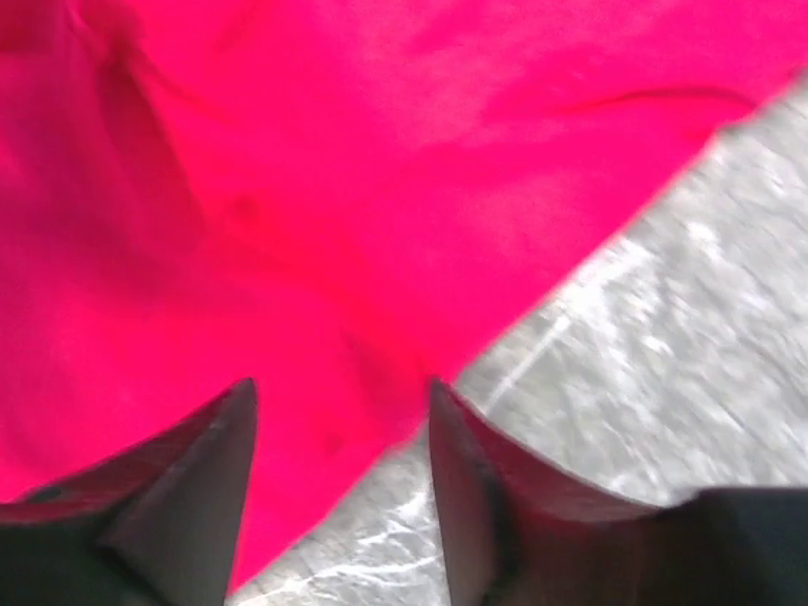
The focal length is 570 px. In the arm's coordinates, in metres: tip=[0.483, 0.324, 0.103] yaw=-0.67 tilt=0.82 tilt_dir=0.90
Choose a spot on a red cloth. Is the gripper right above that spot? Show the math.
Red cloth: at (168, 190)
Going straight down, the gripper lands at: (349, 359)
Error right in the image ≈ -0.071 m
Error up in the image ≈ 0.067 m
Image right, in the arm's axes = (cos(yaw), sin(yaw)) = (cos(-0.67), sin(-0.67)) = (0.784, -0.621)
Image up, in the arm's axes = (-sin(yaw), cos(yaw)) = (0.621, 0.784)
Move = error right × image right + error up × image up = -0.071 × (0.784, -0.621) + 0.067 × (0.621, 0.784) = (-0.014, 0.097) m
Target = tip + move = (0.483, 0.324) + (-0.014, 0.097) = (0.469, 0.421) m
Length of the move = √((-0.014)² + 0.097²) = 0.098 m
Lined up (within 0.02 m)? 0.098 ≥ 0.02, so no
